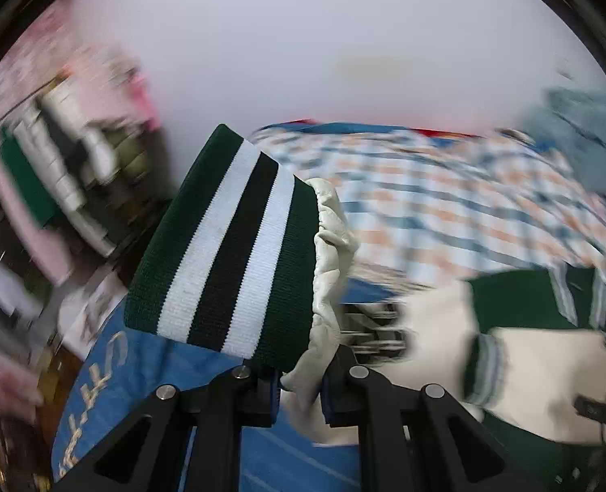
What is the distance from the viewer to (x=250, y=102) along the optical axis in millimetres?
907

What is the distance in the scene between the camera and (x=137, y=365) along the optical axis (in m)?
0.31

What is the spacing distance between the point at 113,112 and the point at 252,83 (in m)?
0.66

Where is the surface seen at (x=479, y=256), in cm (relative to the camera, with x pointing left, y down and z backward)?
(-31.1, 1.4, -36.1)

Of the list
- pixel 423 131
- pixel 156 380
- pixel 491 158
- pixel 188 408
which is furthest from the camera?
pixel 423 131

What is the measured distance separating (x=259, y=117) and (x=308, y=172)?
530 millimetres

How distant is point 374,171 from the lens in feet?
1.92

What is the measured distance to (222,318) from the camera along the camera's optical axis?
67mm

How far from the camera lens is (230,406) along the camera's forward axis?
5.8 cm

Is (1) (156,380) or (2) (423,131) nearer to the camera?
(1) (156,380)

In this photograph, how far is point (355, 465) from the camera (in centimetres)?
19.9

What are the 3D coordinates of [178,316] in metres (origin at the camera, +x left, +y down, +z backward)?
(0.034, 0.019, -0.061)

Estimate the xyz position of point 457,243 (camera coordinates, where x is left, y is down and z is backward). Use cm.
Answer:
(-27.9, -0.7, -38.9)

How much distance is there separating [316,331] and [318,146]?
71.0cm

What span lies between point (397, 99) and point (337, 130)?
0.26 meters

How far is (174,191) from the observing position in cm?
142.8

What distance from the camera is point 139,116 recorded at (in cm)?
90.7

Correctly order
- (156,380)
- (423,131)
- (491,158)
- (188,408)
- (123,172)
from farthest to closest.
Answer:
(123,172) > (423,131) > (491,158) > (156,380) > (188,408)

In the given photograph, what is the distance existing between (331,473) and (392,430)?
262 millimetres

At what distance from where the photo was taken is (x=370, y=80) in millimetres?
711

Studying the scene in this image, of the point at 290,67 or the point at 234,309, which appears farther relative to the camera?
the point at 290,67

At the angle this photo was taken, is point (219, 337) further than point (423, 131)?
No

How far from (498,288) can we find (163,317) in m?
0.42
